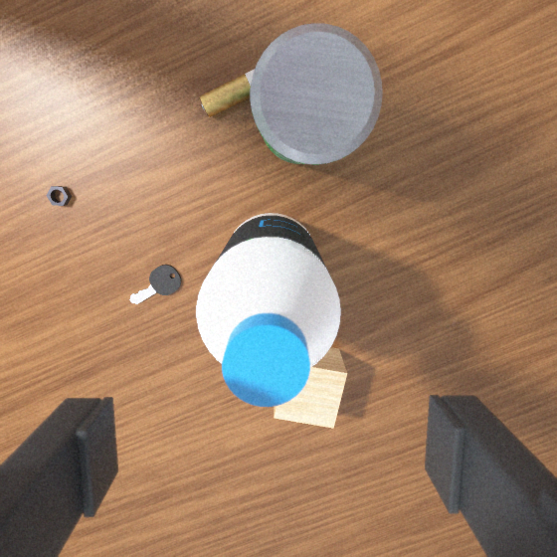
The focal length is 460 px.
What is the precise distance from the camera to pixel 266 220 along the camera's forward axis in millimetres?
283

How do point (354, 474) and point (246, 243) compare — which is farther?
point (354, 474)

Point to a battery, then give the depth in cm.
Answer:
(227, 94), 29.2 cm

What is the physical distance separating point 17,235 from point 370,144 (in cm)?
25.6

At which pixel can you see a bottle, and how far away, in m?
[267,287], 0.181 m

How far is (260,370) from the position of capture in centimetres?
15.6

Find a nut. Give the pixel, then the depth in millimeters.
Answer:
[53, 197], 318 millimeters

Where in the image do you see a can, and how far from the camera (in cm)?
[315, 93], 18.0 cm

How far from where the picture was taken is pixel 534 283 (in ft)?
1.110

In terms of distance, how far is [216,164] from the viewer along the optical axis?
317 millimetres

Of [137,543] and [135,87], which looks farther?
[137,543]

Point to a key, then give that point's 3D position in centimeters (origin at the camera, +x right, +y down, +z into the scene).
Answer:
[159,283], at (-8.6, 0.4, 33.4)

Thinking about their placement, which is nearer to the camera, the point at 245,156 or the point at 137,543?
the point at 245,156

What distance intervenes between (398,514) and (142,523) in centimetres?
21.5

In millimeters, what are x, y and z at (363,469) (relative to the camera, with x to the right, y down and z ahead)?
(69, 156, 376)

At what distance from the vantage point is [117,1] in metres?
0.292

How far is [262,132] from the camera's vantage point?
0.613ft

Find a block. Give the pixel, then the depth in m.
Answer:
(317,394), 0.313 m

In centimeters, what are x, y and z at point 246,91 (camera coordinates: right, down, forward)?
(-2.1, -11.9, 29.3)

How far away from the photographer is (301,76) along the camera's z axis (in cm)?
17.9

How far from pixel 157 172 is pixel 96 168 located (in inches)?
1.64

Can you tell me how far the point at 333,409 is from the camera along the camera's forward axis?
1.035 ft

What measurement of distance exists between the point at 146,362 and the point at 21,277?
0.360ft
